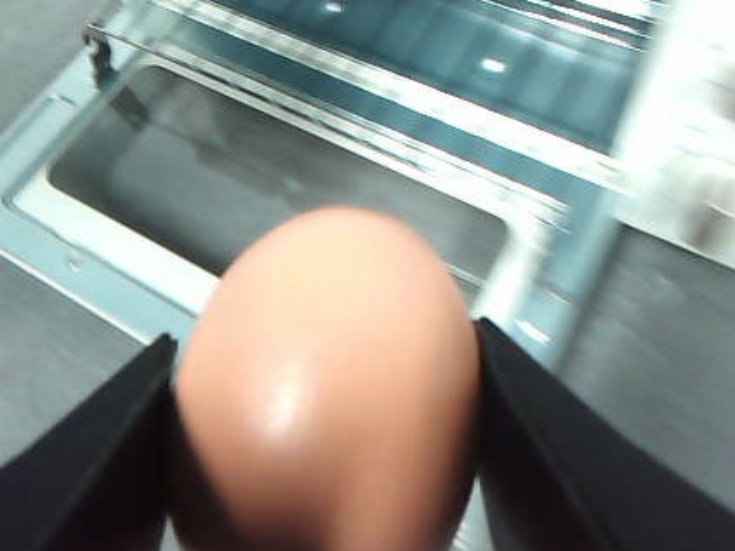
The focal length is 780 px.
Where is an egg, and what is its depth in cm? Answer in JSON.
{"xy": [327, 383], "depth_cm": 9.0}
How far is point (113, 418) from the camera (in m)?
0.091
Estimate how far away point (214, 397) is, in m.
0.093
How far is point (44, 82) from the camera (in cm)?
47.6
